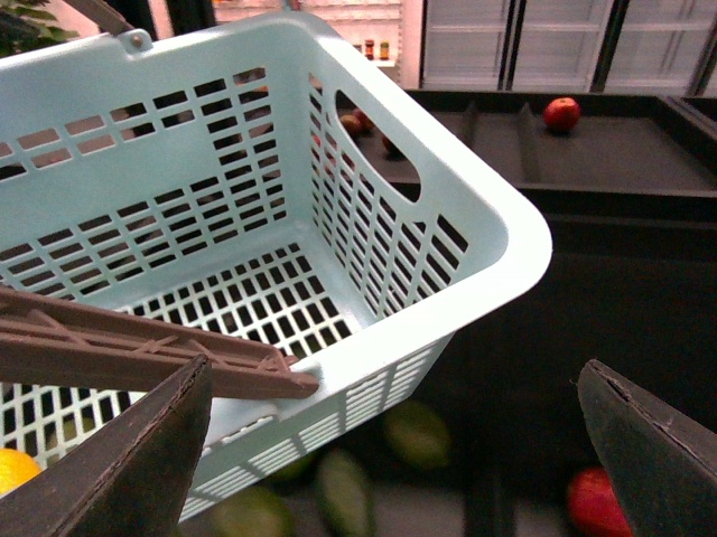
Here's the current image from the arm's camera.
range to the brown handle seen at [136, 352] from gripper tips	6.3 cm.
